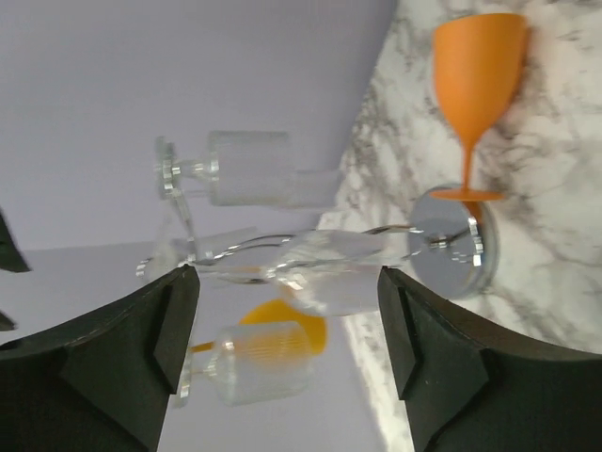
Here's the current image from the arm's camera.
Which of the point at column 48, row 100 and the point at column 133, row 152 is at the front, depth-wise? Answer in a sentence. Of the point at column 48, row 100 and the point at column 133, row 152, the one in front from the camera's view is the point at column 48, row 100.
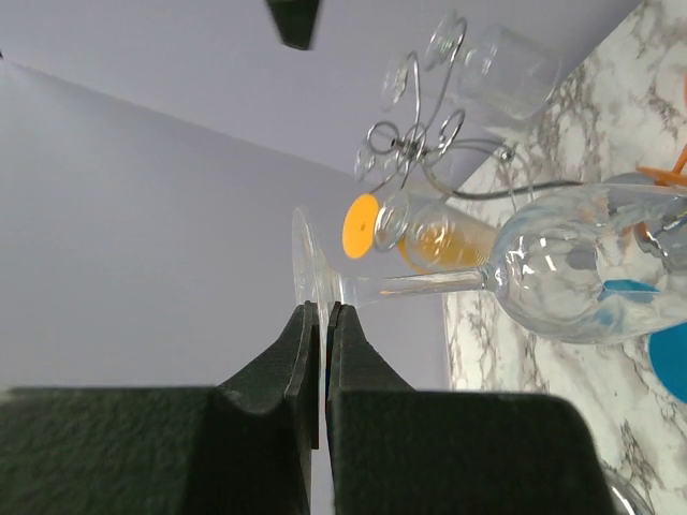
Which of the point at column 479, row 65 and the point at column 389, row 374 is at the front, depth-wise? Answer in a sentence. Of the point at column 479, row 65 and the point at column 389, row 374, the one in front from the camera's view is the point at column 389, row 374.
